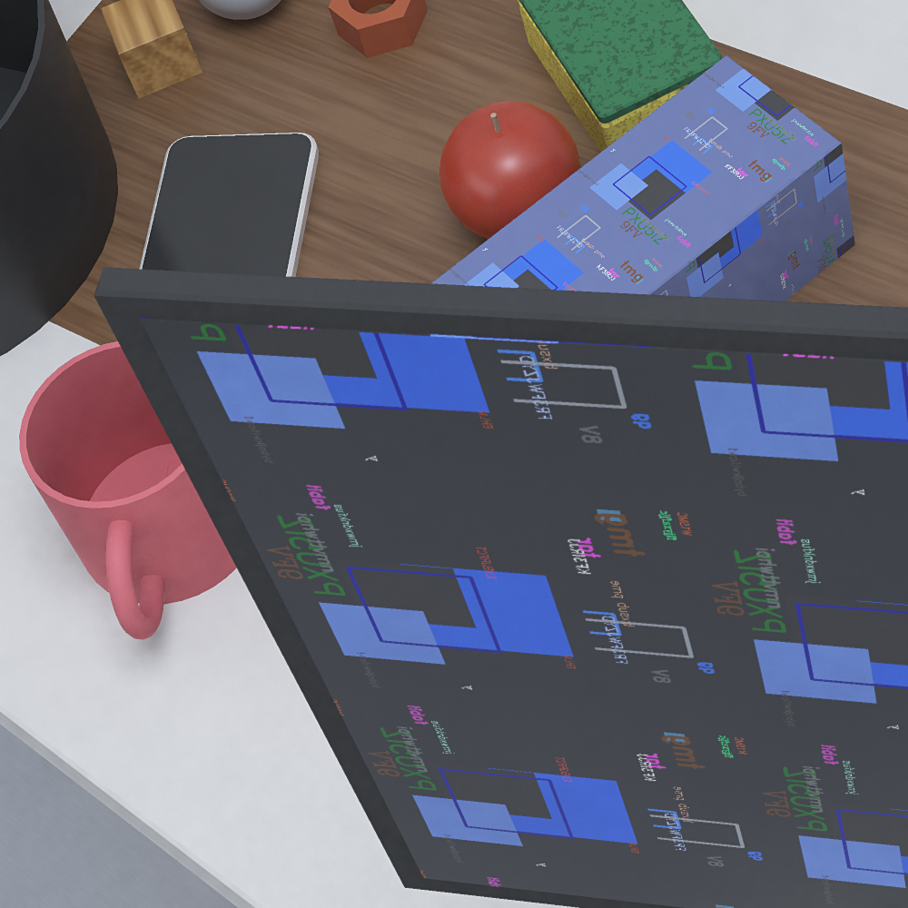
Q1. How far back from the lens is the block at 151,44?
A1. Approximately 127.9 centimeters

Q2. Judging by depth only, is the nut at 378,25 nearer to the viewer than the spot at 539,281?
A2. No

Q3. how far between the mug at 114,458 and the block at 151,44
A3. Approximately 21.9 centimeters

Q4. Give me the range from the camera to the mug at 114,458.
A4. Approximately 117.7 centimeters

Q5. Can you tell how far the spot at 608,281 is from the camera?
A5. Approximately 109.9 centimeters

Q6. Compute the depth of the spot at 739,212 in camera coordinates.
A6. Approximately 110.4 centimeters

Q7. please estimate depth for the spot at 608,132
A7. Approximately 119.7 centimeters

